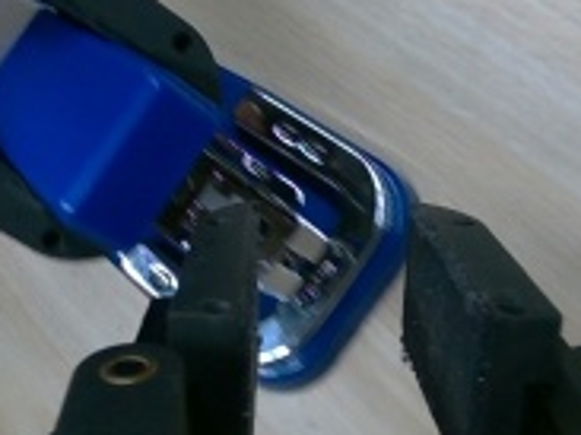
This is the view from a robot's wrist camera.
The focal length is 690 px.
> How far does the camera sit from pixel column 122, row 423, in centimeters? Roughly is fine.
6 cm from the camera.
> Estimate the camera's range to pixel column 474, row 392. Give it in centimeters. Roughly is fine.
About 7 cm.
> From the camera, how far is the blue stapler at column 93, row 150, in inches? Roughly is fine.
4 in from the camera.
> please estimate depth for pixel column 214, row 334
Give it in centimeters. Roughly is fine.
The camera is 7 cm from pixel column 214, row 334.
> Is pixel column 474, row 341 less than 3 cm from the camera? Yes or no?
no
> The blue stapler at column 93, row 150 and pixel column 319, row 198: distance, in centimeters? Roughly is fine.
Approximately 7 cm.
